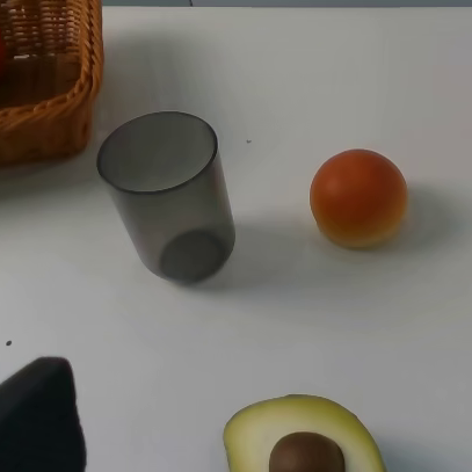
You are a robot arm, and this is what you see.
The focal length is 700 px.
### Check whether the width of the peach-like fruit at pixel (357, 197) is under 3.5 centimeters. Reply YES or NO.
NO

### 10 centimeters wide hole, the grey cup at pixel (169, 195) pass or not
Reply YES or NO.
YES

### What's the end-to-end length of the grey cup at pixel (169, 195)? (in cm) No need to be exact. Number only.
11

